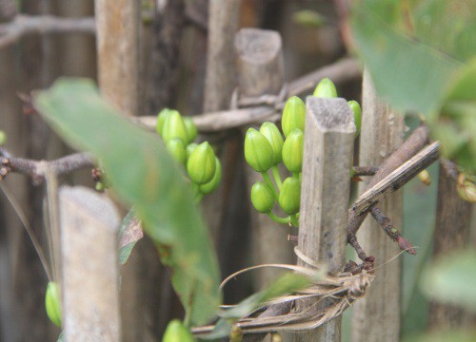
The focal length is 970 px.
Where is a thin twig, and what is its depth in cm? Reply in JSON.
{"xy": [265, 102], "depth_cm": 60.4}
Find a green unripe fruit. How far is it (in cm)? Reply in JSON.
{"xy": [53, 303], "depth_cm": 45.3}
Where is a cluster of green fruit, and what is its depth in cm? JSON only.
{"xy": [285, 152], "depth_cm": 43.6}
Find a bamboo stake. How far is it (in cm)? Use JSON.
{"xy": [260, 84], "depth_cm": 60.7}
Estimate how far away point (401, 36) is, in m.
0.354
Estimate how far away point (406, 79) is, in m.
0.341
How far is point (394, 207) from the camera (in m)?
0.521
